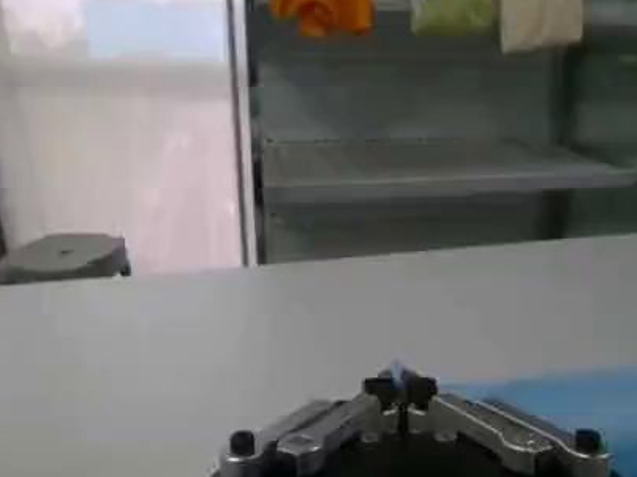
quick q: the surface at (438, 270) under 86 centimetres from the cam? Yes.
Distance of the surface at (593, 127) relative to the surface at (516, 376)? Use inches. Around 55.6 inches.
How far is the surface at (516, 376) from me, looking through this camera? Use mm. Around 340 millimetres.
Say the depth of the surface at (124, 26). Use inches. Around 56.4 inches.
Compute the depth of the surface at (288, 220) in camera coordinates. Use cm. Around 142.8 centimetres.
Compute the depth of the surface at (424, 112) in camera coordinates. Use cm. Around 143.2 centimetres.
